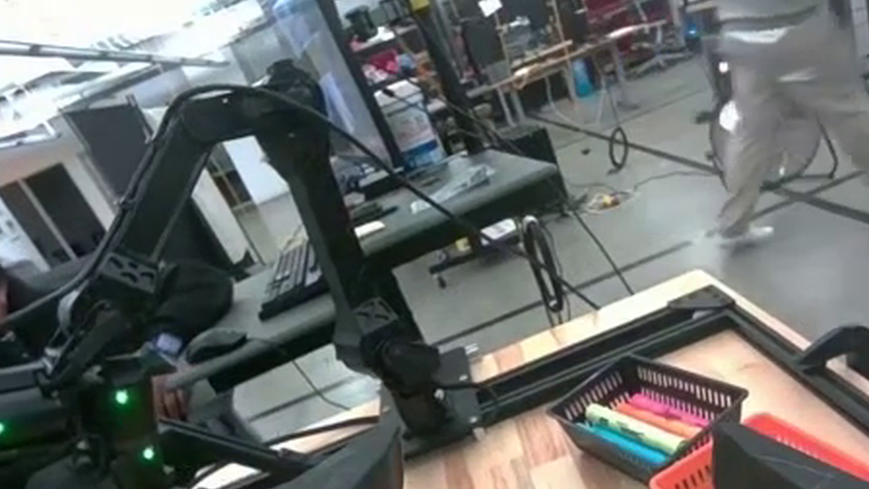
Question: How far away along the pointing direction is the orange basket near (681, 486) from the gripper fingertips (millimeters)?
Answer: 309 mm

Question: The orange basket - up or down from the gripper axis in the wrist image?
Answer: Down

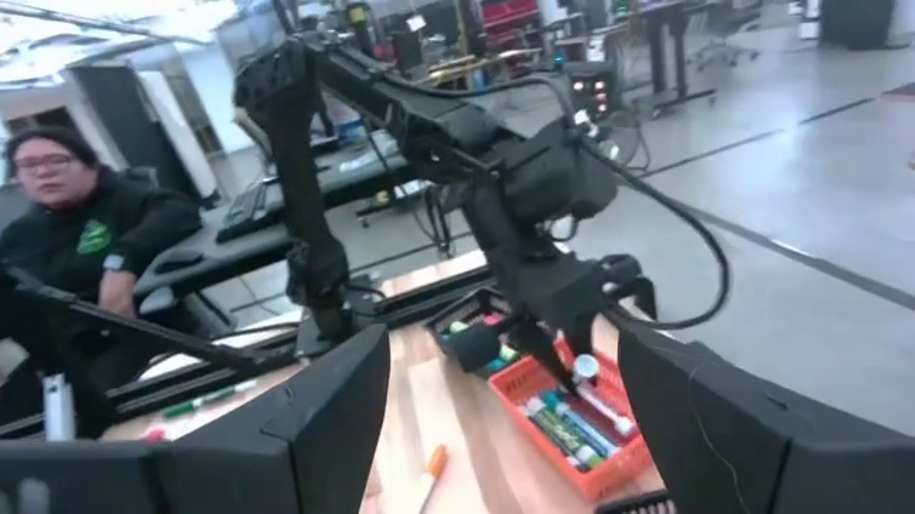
Question: How far away along the pointing direction is the orange basket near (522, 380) from the gripper fingertips (millimeters)?
Answer: 319 mm

Question: The orange basket - up or down from the gripper axis in the wrist image?
Answer: Down

